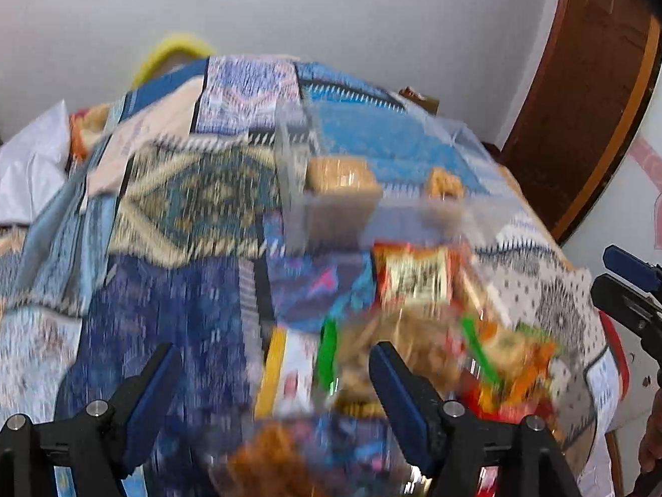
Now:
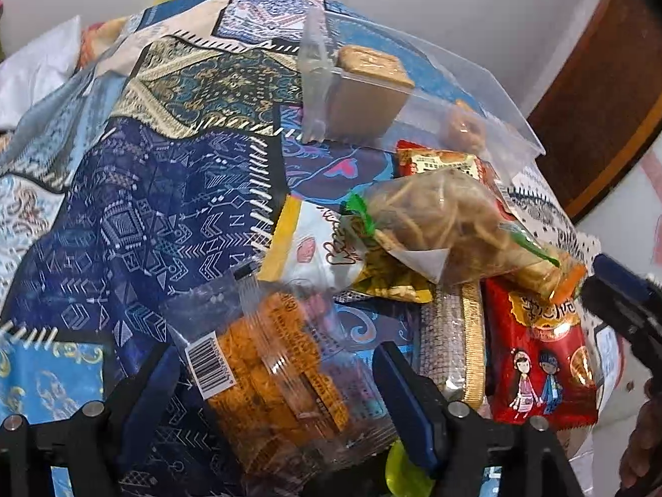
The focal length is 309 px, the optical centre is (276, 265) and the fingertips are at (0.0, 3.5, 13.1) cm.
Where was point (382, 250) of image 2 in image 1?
[351, 391]
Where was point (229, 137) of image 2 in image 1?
[219, 266]
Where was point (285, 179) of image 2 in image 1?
[271, 308]
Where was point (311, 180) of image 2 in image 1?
[295, 305]
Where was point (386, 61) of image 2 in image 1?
[353, 169]
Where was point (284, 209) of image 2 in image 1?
[271, 345]
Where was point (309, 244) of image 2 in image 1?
[293, 378]
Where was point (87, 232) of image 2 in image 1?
[111, 370]
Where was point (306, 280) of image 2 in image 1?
[292, 412]
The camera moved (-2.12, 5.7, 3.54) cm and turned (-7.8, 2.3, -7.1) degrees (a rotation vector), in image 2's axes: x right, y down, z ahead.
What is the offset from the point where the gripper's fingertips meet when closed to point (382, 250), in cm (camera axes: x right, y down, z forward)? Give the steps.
Match in image 1: (351, 391)
Lens distortion: too large to triangulate
Depth by eye ~ 14.8 cm
Right of the camera ~ 5.3 cm
Down from the camera ~ -0.7 cm
From the fingertips = (right, down, depth) - fingertips = (5.3, -0.7, 14.8) - (0.0, 3.5, 13.1) = (5.3, -4.2, 1.7) cm
Would the fingertips close on that exact spot? no
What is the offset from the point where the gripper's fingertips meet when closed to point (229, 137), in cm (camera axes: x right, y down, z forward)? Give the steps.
Match in image 1: (219, 266)
Lens distortion: too large to triangulate
Depth by eye ~ 22.3 cm
Right of the camera ~ -3.6 cm
Down from the camera ~ -9.9 cm
From the fingertips = (right, down, depth) - fingertips = (-3.6, -9.9, 22.3) - (0.0, 3.5, 13.1) = (-3.6, -13.4, 9.2) cm
Would the fingertips close on that exact spot? no
